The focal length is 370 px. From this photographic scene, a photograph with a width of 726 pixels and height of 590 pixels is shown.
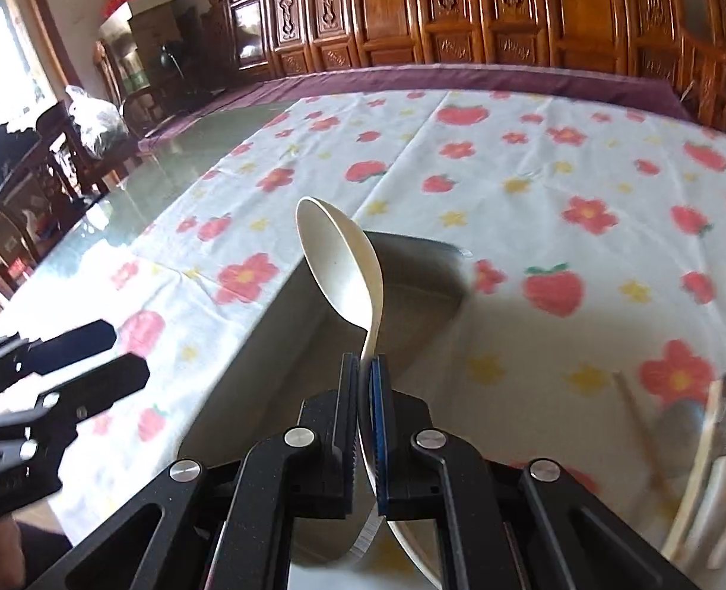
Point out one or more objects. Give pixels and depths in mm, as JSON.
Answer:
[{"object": "white plastic spoon", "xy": [344, 265], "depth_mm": 160}, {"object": "metal tray", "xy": [426, 268], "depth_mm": 259}]

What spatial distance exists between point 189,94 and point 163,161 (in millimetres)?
1138

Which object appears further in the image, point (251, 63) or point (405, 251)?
point (251, 63)

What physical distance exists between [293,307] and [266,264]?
0.367 feet

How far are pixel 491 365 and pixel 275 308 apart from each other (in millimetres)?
150

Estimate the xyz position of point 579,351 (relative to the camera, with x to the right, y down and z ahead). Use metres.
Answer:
(0.149, 0.040, 0.219)

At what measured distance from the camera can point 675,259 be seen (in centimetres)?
23.7

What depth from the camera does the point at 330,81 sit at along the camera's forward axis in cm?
114.0

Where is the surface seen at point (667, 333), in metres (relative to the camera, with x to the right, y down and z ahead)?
(0.227, 0.032, 0.202)

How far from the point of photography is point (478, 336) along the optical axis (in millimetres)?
249

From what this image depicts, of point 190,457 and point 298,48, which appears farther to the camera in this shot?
point 298,48

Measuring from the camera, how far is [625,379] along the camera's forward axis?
0.194m

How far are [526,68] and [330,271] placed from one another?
1118 millimetres

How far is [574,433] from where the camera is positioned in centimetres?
18.5

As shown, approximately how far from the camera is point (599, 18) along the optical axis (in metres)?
0.690

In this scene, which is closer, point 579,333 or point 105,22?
point 579,333

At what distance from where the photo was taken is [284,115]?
0.656 meters

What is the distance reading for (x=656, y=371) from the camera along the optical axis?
0.189m
